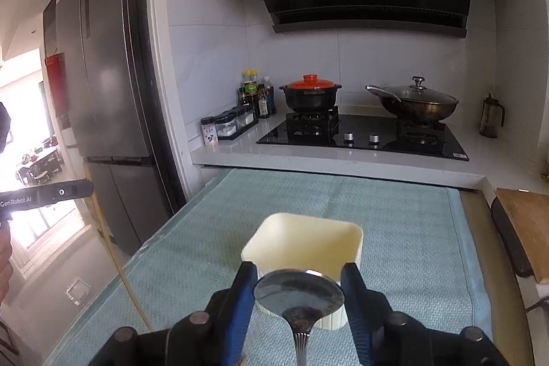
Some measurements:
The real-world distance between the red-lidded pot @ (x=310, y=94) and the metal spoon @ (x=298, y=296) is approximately 93 cm.
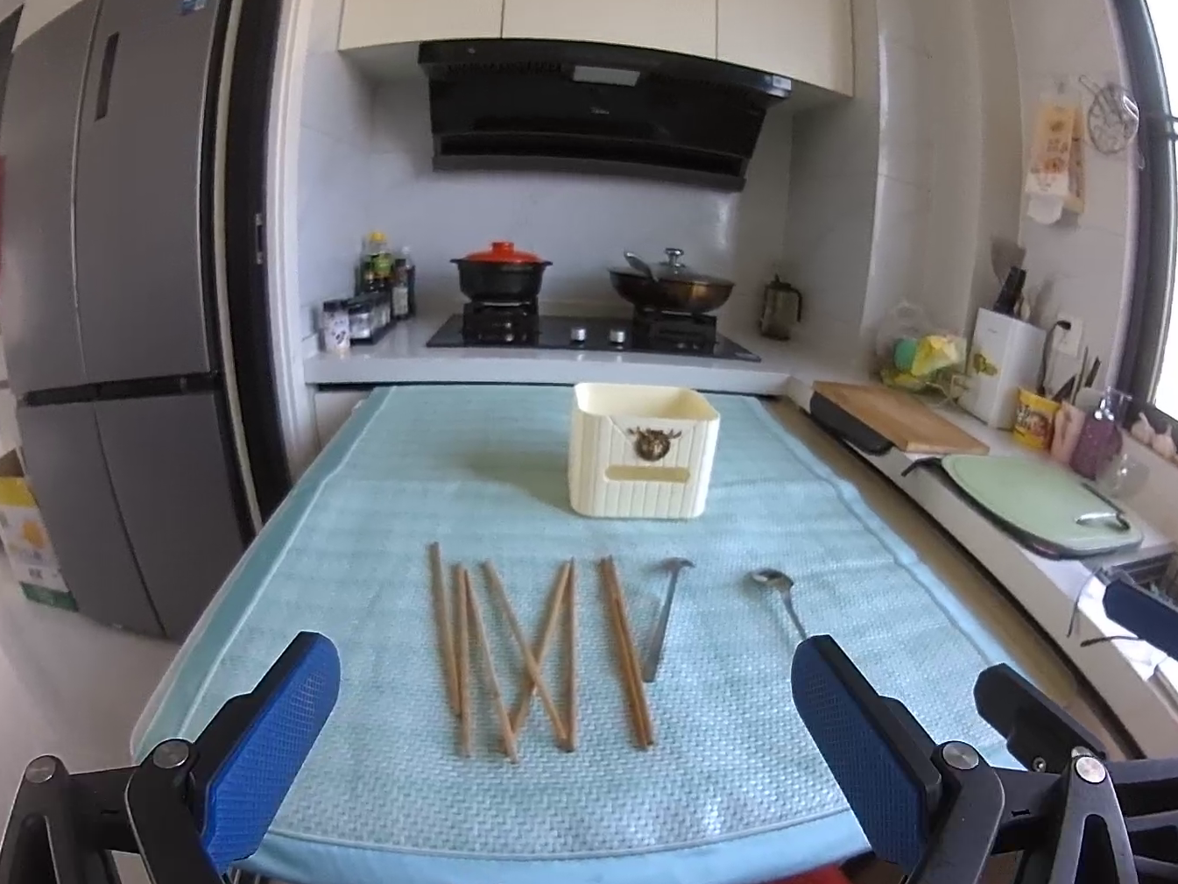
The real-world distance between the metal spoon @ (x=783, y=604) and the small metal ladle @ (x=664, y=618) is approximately 13 cm.
